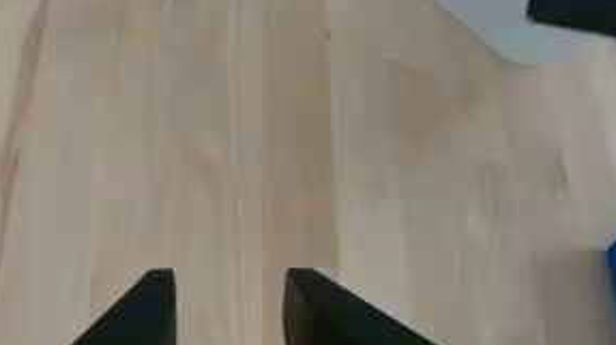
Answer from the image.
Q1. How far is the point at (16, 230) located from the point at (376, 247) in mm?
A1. Roughly 209 millimetres.

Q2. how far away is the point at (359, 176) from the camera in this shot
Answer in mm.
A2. Roughly 444 millimetres.

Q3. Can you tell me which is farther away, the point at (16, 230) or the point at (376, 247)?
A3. The point at (376, 247).

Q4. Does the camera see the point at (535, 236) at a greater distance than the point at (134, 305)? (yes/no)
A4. Yes.

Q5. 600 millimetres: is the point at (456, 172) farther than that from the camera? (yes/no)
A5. No.

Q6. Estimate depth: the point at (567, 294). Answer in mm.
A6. Roughly 480 millimetres.

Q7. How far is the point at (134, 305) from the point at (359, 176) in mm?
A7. Roughly 361 millimetres.

